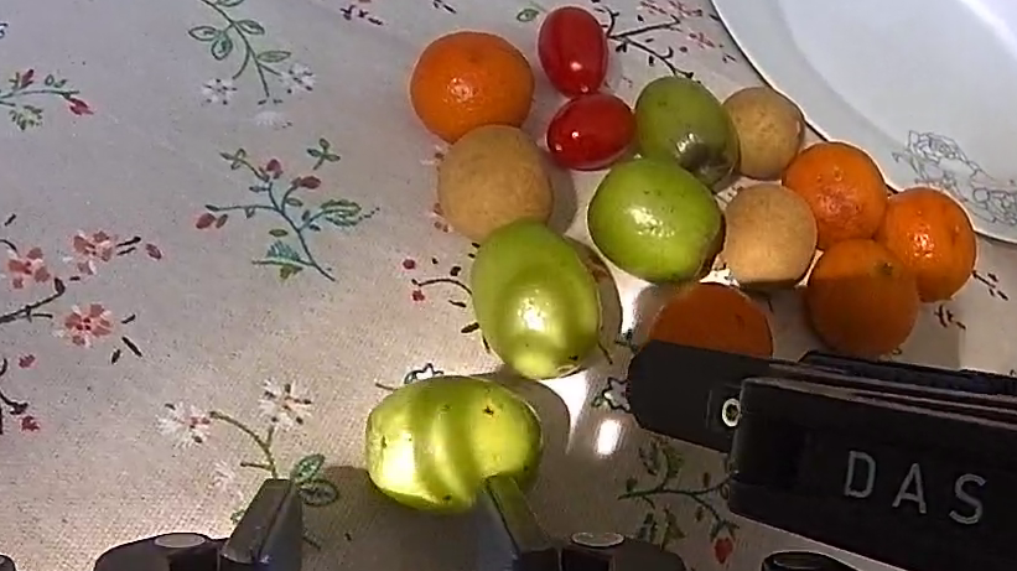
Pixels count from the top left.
<question>I'm about to grab the green fruit near column 437, row 437. How wide is it?
1. 1.1 centimetres 2. 3.3 centimetres 3. 1.9 centimetres</question>
<answer>2.</answer>
<question>The green fruit near column 437, row 437 or the white plate, which one's closer?
1. the green fruit 2. the white plate</question>
<answer>1.</answer>
